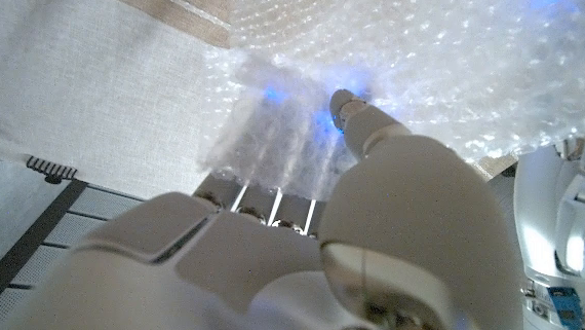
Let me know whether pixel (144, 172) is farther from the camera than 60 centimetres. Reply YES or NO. YES
